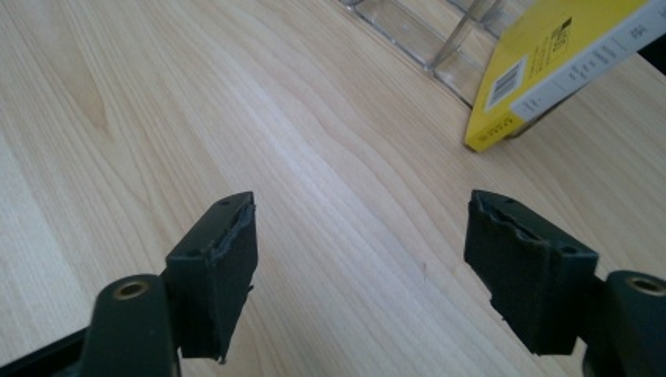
The surface at column 269, row 46 is at a depth of 234 millimetres.
Seen from the camera, the surface at column 479, row 24 lies at a depth of 306 millimetres.
Taking depth into account, the surface at column 101, row 220 and the surface at column 344, row 269 are 118 millimetres apart.
In the real scene, the surface at column 150, row 98 and the surface at column 269, row 46 are separated by 86 millimetres, point to point.
Between the surface at column 101, row 220 and the surface at column 173, row 51, the one that comes first in depth is the surface at column 101, row 220.
In camera coordinates, the surface at column 150, row 98 has a depth of 193 millimetres.
The scene depth at the surface at column 344, row 269 is 178 millimetres.
